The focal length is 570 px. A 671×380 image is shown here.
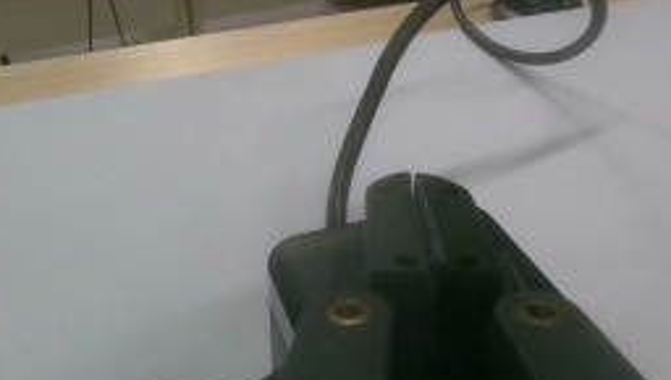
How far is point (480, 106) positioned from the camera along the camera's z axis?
1.013 ft

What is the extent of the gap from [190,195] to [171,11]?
4.156 feet

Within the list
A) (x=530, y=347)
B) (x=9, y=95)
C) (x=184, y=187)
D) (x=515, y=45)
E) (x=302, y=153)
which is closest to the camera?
(x=530, y=347)

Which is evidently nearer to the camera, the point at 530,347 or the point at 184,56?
the point at 530,347

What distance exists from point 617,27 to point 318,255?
385 millimetres

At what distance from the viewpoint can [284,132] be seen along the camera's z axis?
0.281m

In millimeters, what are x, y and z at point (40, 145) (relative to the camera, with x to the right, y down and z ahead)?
(-135, -21, 265)

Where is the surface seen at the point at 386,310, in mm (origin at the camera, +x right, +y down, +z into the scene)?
(7, 16, 74)

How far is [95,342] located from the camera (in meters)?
0.184

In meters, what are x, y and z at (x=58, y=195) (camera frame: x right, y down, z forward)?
(-0.114, 0.002, 0.239)

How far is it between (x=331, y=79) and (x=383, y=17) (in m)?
0.146

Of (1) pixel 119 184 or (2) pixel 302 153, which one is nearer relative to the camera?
(1) pixel 119 184

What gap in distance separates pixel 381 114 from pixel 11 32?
1.219 meters

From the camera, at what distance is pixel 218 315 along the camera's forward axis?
0.192 metres

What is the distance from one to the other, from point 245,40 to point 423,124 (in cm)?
17.6

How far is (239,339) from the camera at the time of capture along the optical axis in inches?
7.29

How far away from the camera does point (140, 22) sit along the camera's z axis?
1.360 meters

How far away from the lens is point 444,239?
0.292ft

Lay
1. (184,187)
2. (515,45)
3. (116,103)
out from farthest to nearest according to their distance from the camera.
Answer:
(515,45) → (116,103) → (184,187)

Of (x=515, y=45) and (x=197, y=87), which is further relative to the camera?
(x=515, y=45)

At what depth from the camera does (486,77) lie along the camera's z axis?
335 mm

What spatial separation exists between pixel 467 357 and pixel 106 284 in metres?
0.155

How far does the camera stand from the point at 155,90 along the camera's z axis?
0.309 m
